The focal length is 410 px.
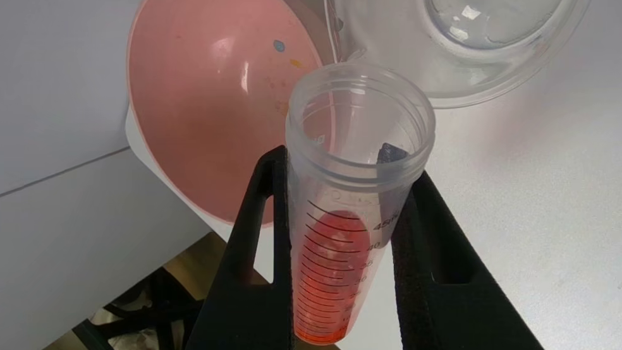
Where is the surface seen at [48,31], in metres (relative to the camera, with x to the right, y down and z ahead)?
(-0.178, -0.098, 0.271)

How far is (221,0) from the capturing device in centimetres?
24.7

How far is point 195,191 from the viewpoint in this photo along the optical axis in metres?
0.275

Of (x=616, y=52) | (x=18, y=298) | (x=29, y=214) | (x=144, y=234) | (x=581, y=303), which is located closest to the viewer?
(x=616, y=52)

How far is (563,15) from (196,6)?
7.94 inches

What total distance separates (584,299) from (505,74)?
143 millimetres

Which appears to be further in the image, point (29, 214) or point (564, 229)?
point (29, 214)

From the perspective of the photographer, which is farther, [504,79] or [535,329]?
[535,329]

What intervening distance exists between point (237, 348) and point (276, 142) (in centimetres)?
23.7

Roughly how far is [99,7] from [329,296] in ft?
0.914

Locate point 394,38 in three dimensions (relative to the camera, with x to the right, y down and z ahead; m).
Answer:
(0.049, -0.081, 0.240)

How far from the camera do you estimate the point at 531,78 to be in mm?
218

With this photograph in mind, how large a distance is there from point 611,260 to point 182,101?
28.5 cm

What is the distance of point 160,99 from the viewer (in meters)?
0.278

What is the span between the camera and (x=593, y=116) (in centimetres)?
21.0

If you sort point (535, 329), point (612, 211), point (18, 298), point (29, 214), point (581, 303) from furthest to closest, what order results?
point (18, 298)
point (29, 214)
point (535, 329)
point (581, 303)
point (612, 211)

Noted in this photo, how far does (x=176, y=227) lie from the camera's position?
28.47 inches

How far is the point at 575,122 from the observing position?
0.215m

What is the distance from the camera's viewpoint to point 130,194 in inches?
20.13

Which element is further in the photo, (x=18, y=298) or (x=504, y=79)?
(x=18, y=298)

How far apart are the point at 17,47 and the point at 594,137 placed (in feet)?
1.145

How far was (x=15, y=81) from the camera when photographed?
0.276m

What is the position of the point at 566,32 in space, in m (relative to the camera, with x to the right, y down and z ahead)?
(0.127, -0.071, 0.203)
